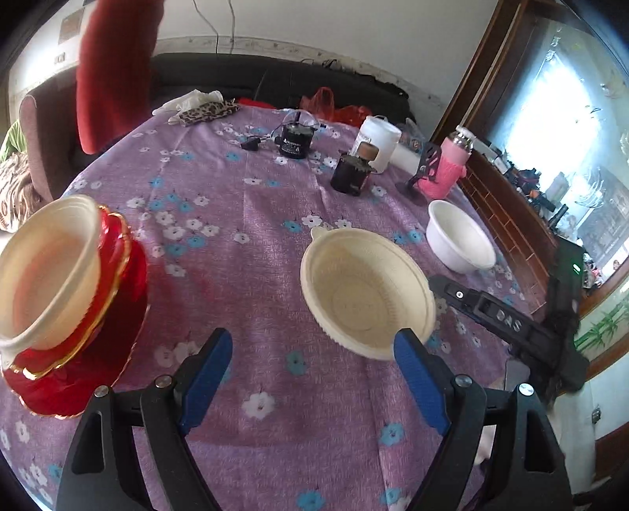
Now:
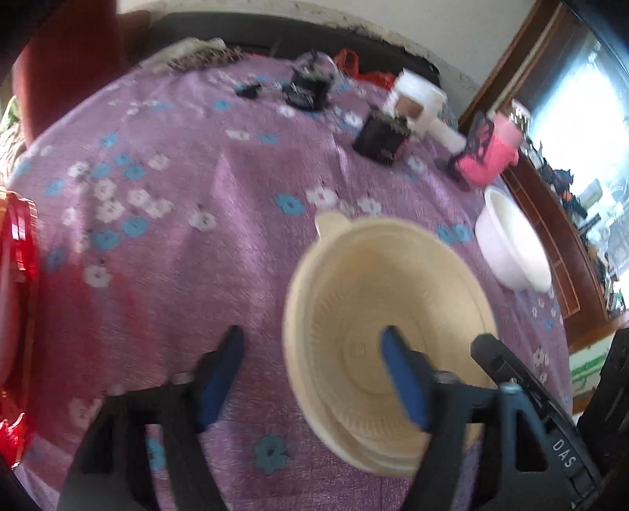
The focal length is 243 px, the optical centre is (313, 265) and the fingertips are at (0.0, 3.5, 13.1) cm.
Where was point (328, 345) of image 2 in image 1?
[323, 299]
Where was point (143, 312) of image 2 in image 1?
[212, 288]
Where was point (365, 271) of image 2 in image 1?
[340, 258]
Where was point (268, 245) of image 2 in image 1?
[283, 249]
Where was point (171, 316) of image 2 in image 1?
[231, 289]
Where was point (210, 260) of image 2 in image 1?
[249, 259]
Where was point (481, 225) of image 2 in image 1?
[429, 229]
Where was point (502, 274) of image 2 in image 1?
[450, 262]
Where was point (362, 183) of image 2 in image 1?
[337, 210]
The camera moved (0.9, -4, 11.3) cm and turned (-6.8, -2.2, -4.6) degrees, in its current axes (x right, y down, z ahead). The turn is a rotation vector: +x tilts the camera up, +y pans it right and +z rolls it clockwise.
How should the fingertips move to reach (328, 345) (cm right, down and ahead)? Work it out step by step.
Same point in image 1: (323, 299)
Lens distortion: small
Corrected for the turn = (323, 299) rotated by (6.8, 2.2, 4.6) degrees = (331, 271)
Shift in y = 271 - 345 = -74 px
Pixels from centre = 271 - 265 = 6 px
Depth = (focal length × move down - pixels from centre × move ahead) / shift = (243 × (-4) - 6 × 11.3) / (-74) = (-972 - 67.8) / (-74) = -1039.8 / (-74) = 14.1 cm
Right of the camera ≈ 0.9 cm
Down from the camera ≈ 4.8 cm
From the fingertips = (right, down, depth) - fingertips = (0.9, 4.8, 14.1) - (0.0, 3.5, 13.1) = (0.9, 1.3, 1.0) cm
Between the fingers? maybe
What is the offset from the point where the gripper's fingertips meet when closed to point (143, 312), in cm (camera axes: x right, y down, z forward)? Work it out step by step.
Same point in image 1: (212, 288)
Lens distortion: too large to triangulate
Depth by eye ≈ 11.5 cm
Right of the camera ≈ -10.0 cm
Down from the camera ≈ 2.8 cm
From the fingertips = (right, down, depth) - fingertips = (-10.0, 2.8, 11.5) - (0.0, 3.5, 13.1) = (-10.0, -0.7, -1.6) cm
Between the fingers? no
